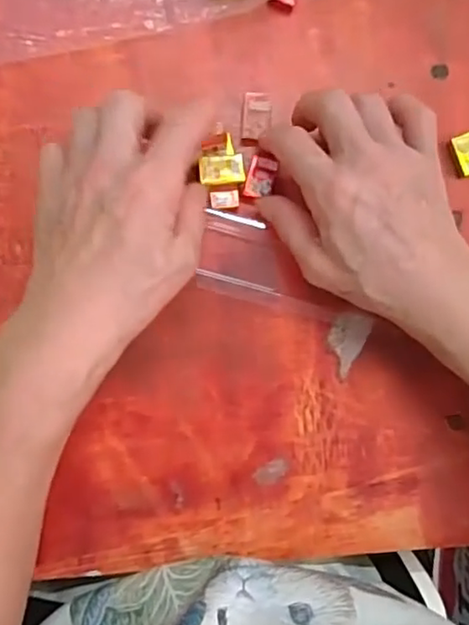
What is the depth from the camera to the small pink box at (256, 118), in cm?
36.7
